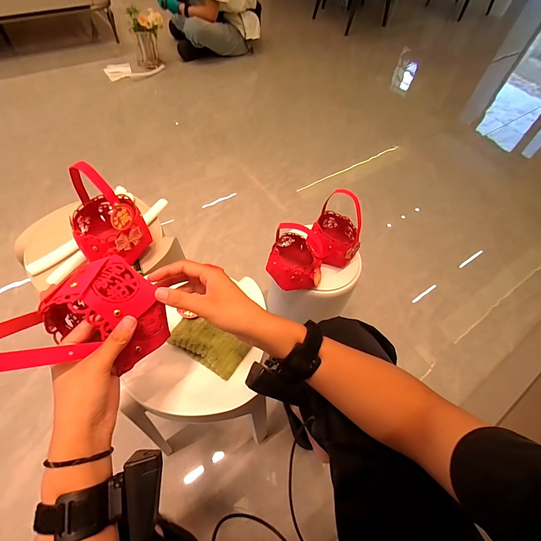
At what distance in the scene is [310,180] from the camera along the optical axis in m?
1.45

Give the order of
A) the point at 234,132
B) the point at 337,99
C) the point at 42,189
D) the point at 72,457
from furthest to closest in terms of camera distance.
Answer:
1. the point at 337,99
2. the point at 234,132
3. the point at 42,189
4. the point at 72,457

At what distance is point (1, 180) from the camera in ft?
4.19

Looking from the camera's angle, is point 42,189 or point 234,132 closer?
point 42,189

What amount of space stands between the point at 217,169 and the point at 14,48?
1.75 meters

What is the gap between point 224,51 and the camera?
1.90 meters

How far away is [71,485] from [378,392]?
12.05 inches

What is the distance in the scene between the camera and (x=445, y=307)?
1155mm

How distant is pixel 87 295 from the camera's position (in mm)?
308

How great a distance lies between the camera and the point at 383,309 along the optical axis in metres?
1.08

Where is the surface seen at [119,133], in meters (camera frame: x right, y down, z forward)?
(-0.723, -0.656, 1.479)

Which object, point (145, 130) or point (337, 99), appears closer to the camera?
point (145, 130)

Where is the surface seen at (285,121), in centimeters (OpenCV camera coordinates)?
(8.2, -79.9, 166.3)

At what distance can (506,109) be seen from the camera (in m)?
1.84

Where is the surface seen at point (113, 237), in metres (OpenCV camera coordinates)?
(-0.256, -0.054, 0.506)

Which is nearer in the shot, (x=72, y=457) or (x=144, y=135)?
(x=72, y=457)

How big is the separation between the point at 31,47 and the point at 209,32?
122.2 cm

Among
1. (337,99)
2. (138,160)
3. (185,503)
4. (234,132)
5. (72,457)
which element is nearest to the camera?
(72,457)

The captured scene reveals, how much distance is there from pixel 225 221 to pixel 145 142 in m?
0.61

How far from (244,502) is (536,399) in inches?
33.05

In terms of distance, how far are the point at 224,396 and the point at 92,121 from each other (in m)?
1.61

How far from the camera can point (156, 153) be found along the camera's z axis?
1.42 meters

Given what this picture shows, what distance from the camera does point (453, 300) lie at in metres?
1.17
